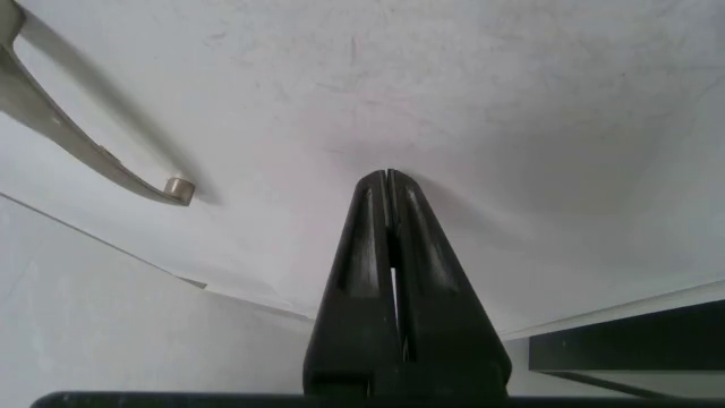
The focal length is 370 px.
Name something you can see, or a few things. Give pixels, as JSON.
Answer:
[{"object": "handle", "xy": [68, 135]}]

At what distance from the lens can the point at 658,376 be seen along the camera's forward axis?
427mm

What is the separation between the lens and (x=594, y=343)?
20.78 inches

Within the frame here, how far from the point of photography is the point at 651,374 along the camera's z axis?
0.428 metres

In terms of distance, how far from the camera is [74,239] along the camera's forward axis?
0.773 metres

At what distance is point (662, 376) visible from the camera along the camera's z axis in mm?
422
